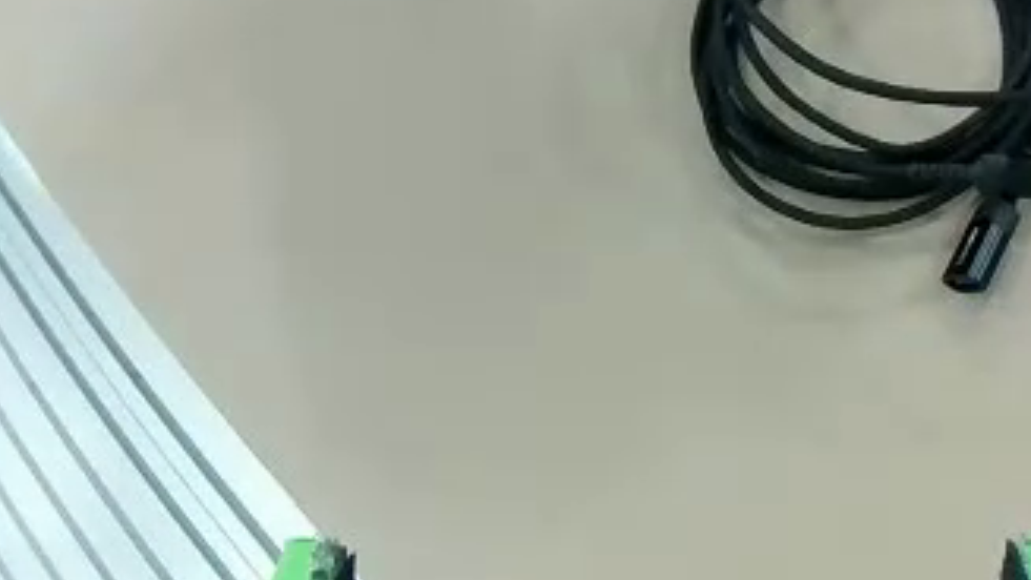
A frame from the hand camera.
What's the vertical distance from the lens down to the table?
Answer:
It's 14.6 in up.
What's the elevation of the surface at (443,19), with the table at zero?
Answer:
Its height is 0.0 in.
